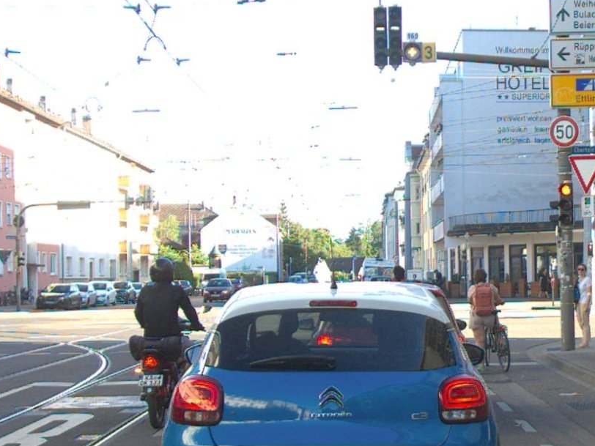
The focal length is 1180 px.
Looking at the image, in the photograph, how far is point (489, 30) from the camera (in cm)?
7377

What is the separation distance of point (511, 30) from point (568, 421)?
6332cm

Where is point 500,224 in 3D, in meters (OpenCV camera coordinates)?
(11.71, 0.05, 67.96)

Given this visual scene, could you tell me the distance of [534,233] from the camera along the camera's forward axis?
69.4 meters

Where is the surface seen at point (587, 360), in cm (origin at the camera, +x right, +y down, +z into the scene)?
(474, 215, 1899)

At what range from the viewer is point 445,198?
7364 cm

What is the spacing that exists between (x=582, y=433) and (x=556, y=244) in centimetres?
5764

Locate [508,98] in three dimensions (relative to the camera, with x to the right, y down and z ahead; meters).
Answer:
(13.14, -7.47, 73.44)

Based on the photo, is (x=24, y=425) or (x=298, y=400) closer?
(x=298, y=400)

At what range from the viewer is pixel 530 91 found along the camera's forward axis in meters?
73.4

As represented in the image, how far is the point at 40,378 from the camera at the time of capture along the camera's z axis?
61.4 ft

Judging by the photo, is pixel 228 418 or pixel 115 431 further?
pixel 115 431

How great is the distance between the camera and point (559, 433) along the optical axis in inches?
459

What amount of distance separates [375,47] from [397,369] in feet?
58.6

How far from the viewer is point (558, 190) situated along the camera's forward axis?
7315 cm

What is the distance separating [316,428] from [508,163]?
69153mm

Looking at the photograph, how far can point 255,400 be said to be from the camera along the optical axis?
18.4ft

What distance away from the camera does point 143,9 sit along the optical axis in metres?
18.7

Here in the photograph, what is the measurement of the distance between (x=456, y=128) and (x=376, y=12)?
169 feet

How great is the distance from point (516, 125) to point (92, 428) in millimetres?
63592

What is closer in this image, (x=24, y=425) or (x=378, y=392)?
(x=378, y=392)
